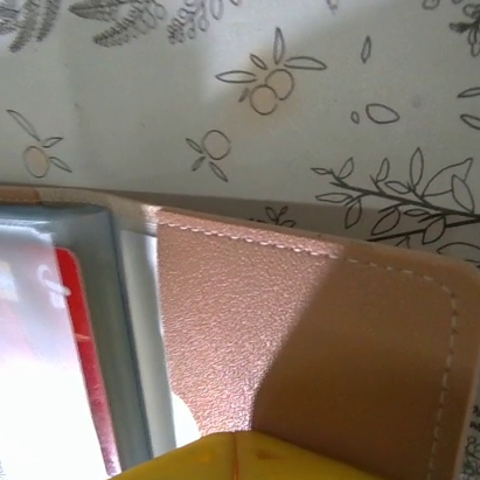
Seen from my wrist camera, is the card holder at (334, 345) above or below my line, and how far?
1. 3.2 centimeters up 2. 3.2 centimeters down
-> 1.
can u tell if the card holder at (334, 345) is left or right of gripper
1. right 2. left
-> 1.
